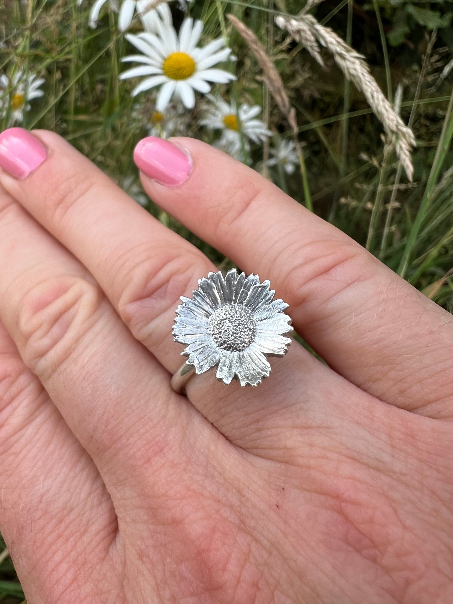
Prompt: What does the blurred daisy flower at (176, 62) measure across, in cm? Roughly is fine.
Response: ~4 cm.

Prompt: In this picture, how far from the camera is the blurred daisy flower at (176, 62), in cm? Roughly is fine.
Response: ~32 cm.

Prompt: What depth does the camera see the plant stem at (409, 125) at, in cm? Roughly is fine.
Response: ~31 cm.

